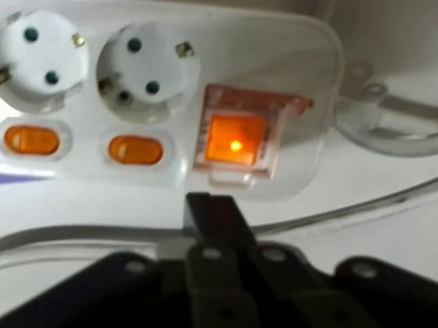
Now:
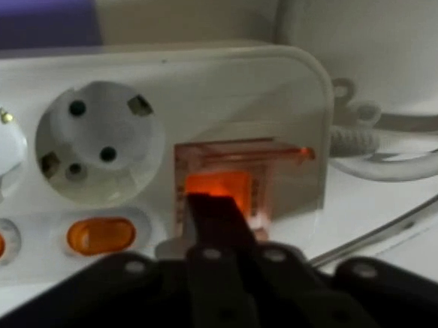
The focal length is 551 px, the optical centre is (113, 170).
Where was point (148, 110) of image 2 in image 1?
[191, 53]
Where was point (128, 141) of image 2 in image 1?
[170, 78]
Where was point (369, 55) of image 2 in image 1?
[390, 44]
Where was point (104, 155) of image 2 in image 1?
[149, 88]
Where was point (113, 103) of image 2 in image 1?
[164, 44]
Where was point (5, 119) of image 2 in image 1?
[77, 43]
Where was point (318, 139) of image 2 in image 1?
[324, 98]
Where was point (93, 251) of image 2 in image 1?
[127, 161]
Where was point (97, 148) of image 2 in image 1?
[144, 81]
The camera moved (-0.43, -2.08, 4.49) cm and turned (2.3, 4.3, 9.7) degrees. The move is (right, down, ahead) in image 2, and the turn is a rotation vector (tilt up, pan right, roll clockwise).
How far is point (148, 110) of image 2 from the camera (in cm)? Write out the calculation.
In image 1: (191, 53)
Lens distortion: small
Corrected for the turn = (191, 53) rotated by (-2.3, -4.3, -9.7) degrees = (130, 69)
Disparity in y = 69 − 110 = -41 px
Pixels from centre = 69 − 170 = -101 px
Depth = (focal length × move down − pixels from centre × move ahead) ÷ disparity = (551 × (-2.08) − (-101) × 4.49) ÷ (-41) = (-1146.08 − (-453.49)) ÷ (-41) = -692.59 ÷ (-41) = 16.9 cm
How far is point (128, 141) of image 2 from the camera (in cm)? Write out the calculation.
In image 1: (170, 78)
Lens distortion: small
Corrected for the turn = (170, 78) rotated by (-2.3, -4.3, -9.7) degrees = (114, 96)
Disparity in y = 96 − 141 = -45 px
Pixels from centre = 96 − 170 = -74 px
Depth = (focal length × move down − pixels from centre × move ahead) ÷ disparity = (551 × (-2.08) − (-74) × 4.49) ÷ (-45) = (-1146.08 − (-332.26)) ÷ (-45) = -813.82 ÷ (-45) = 18.1 cm
